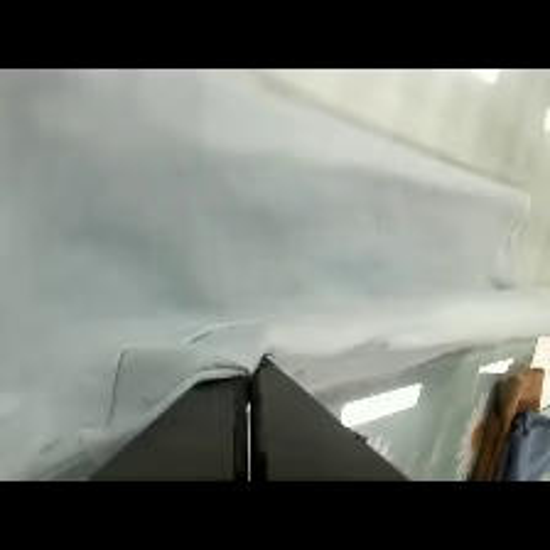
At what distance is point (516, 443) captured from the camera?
2.483ft

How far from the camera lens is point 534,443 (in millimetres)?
768

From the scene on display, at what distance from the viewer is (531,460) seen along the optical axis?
77.5cm

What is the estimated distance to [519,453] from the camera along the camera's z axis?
755 mm

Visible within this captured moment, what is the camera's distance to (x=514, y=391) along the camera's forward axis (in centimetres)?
75.7

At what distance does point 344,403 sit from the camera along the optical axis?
460 mm

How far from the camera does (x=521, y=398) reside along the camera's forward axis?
0.77 metres
